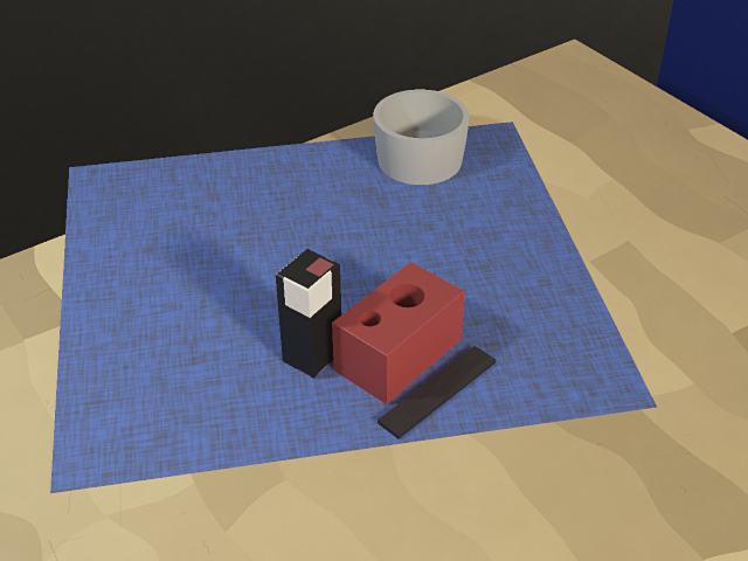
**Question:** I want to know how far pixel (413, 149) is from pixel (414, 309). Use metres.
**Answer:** 0.179m

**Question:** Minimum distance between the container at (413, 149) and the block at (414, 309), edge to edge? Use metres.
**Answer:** 0.134m

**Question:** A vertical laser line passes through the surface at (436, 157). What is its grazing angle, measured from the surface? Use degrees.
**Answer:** 4 degrees

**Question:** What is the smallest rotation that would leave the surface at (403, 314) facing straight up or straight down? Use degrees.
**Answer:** 0 degrees

